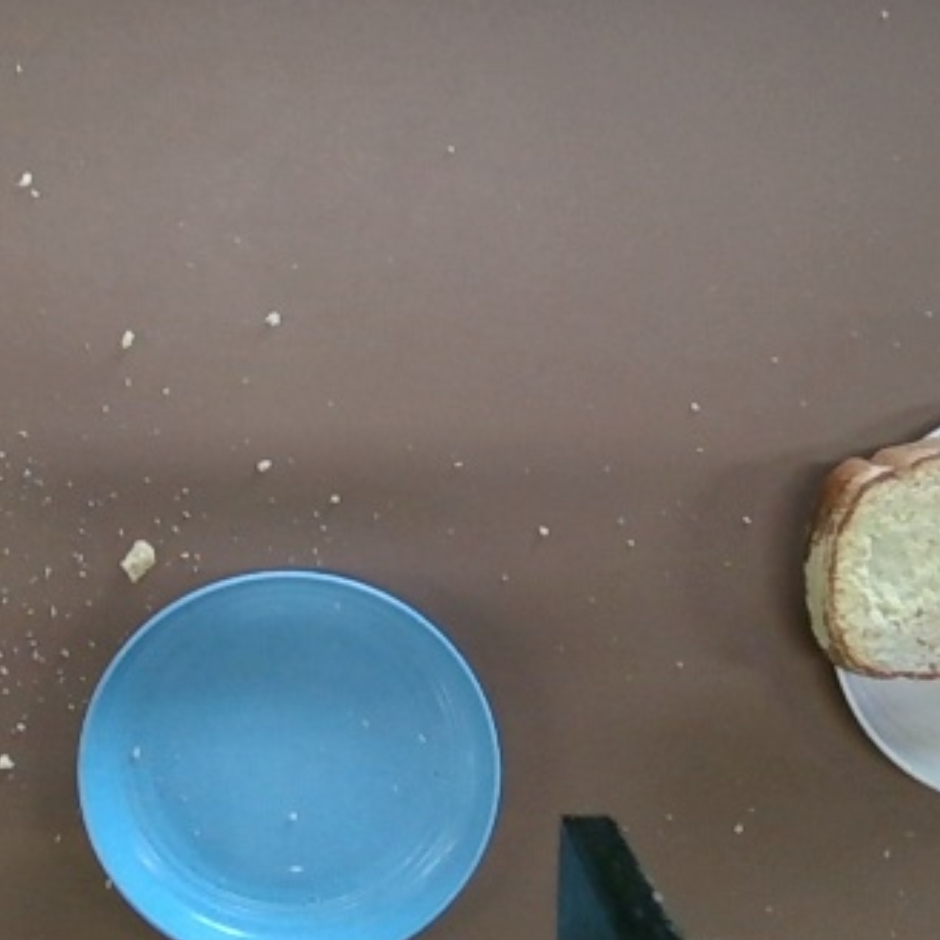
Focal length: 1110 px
Say the blue plate seen at <287, 767> is blown leftward. Does it drift toward the middle or the edge of the image? Format: JSON
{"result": "the edge"}
To blur out the part of the blue plate seen at <287, 767> for privacy, which half of the image can stay sharp, left or right? Format: JSON
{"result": "right"}
